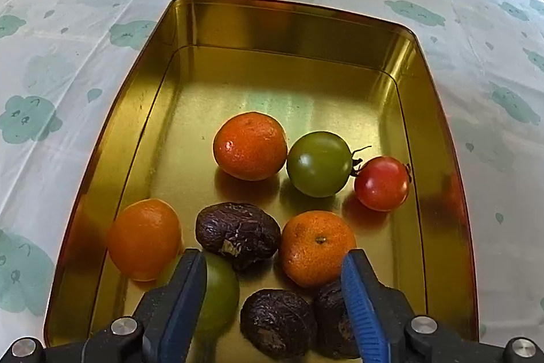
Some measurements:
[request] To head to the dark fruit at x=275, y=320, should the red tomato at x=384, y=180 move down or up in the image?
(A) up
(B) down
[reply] B
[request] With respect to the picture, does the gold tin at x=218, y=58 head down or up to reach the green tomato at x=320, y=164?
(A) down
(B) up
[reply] A
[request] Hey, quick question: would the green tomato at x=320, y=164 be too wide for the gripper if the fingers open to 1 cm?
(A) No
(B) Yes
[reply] B
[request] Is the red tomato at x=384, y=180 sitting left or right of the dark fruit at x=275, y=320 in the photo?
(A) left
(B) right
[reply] B
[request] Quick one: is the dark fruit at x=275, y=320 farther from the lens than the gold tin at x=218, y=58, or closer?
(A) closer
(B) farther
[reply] A
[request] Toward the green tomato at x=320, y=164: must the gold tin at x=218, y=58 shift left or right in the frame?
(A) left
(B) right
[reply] B
